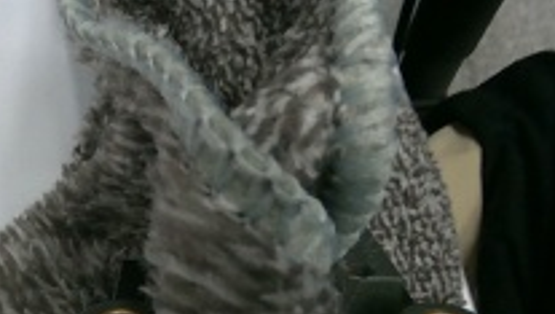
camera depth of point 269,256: 7.1 cm.
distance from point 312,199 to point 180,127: 1.9 cm.
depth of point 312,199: 7.4 cm.
